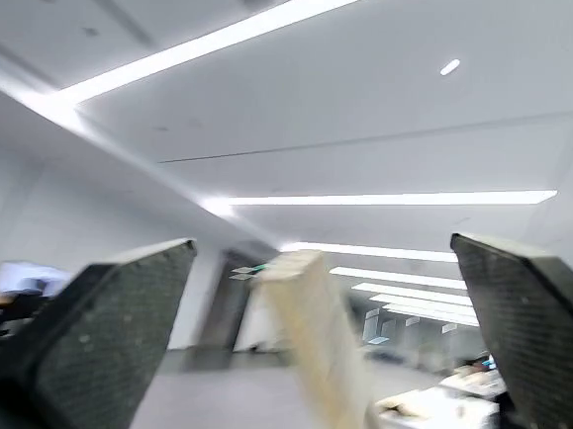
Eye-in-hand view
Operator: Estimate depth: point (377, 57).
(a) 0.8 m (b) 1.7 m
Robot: (b) 1.7 m
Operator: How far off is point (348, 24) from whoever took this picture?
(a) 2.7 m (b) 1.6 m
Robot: (b) 1.6 m
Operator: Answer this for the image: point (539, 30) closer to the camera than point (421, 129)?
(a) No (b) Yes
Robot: (b) Yes
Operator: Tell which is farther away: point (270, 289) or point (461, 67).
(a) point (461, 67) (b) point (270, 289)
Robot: (a) point (461, 67)
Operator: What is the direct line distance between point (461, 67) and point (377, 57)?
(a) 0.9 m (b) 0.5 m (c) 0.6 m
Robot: (b) 0.5 m
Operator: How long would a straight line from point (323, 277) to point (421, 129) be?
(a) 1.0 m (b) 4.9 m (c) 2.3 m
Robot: (c) 2.3 m
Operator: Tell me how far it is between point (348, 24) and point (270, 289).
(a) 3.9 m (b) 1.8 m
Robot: (b) 1.8 m
